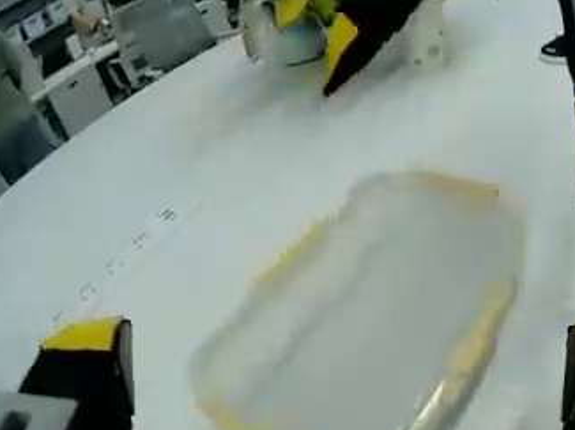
What depth would a depth sensor at the camera report for the spot at [52, 57]? No need to be exact. Spell it out.
three thousand eight hundred one millimetres
How much more remote from the camera is the spot at [455, 115] than the spot at [234, 326]? No need to be exact. Spell it out.
one hundred four millimetres
Tell me how far into the scene the spot at [482, 140] sits, measured from the camera. No need to be exact. Spell it out.
three hundred twenty-six millimetres
From where this photo was taken, how far away is the spot at [222, 301]? No need to be exact. Spell it out.
two hundred ninety millimetres
Of the spot at [190, 107] and the spot at [260, 331], which is a longer way from the camera?
the spot at [190, 107]
Estimate the real-world distance between the spot at [234, 326] and the spot at [190, 107]. No need to be exact. Spell it out.
five hundred one millimetres
What's the distance between the spot at [222, 301] and the spot at [260, 331]? No need to be exact. Spell it out.
forty-seven millimetres
